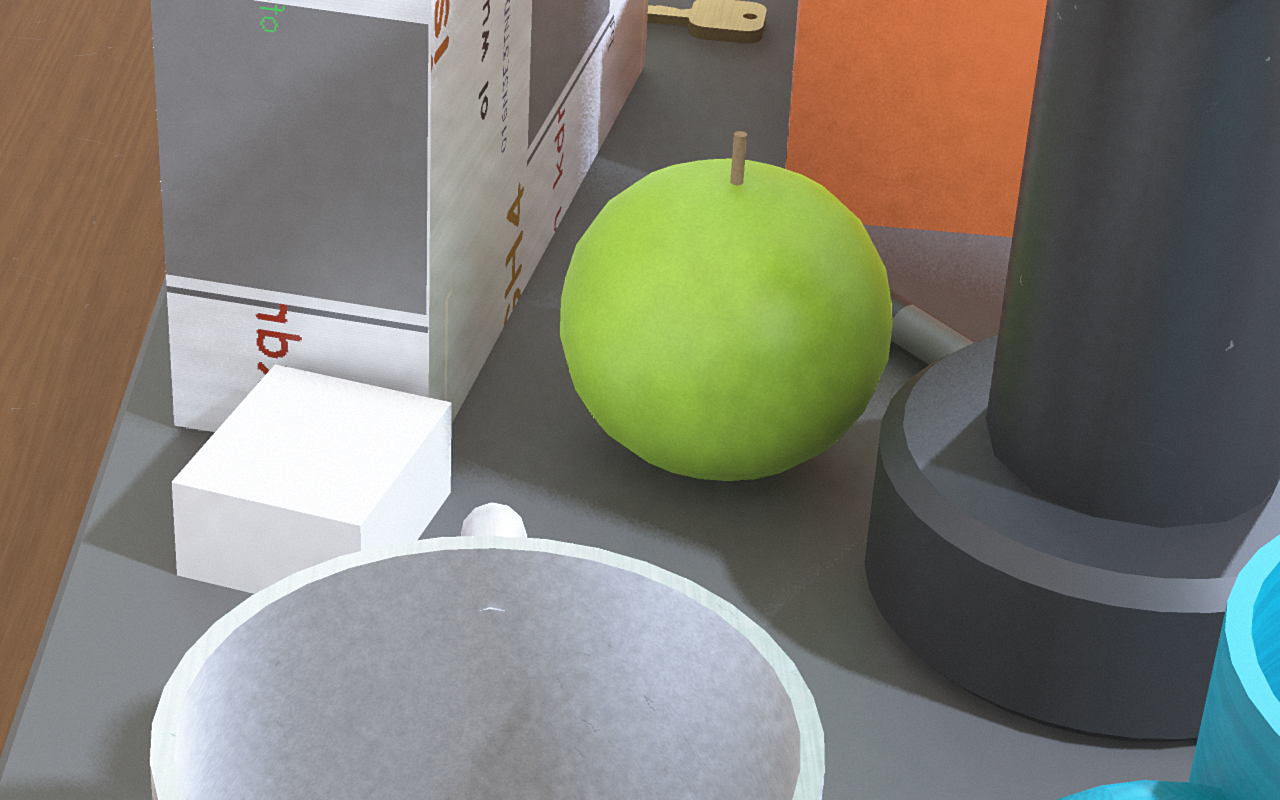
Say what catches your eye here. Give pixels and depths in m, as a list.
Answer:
- key (716, 20): 0.685 m

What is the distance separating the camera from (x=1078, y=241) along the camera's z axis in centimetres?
41.3

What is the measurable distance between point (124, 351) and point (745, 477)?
4.494 ft

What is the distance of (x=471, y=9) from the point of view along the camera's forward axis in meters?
0.474

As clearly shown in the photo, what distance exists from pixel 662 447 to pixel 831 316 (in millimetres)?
41

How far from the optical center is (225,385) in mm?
498

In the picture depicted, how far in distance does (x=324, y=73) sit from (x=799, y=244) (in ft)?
0.305

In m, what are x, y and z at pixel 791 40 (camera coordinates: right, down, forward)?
(0.041, -0.098, 0.685)

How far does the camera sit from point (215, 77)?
46.3 centimetres

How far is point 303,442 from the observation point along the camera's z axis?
46.7 centimetres

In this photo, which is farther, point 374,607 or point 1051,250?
point 1051,250

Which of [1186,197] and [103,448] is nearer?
[1186,197]

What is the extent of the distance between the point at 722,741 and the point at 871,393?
15.3 cm

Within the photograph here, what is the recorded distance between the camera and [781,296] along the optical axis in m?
0.464

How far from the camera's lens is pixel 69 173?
2029 mm

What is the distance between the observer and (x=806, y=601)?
1.534ft

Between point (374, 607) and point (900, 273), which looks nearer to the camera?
point (374, 607)

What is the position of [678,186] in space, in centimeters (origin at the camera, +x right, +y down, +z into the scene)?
(0.7, -4.1, 47.9)
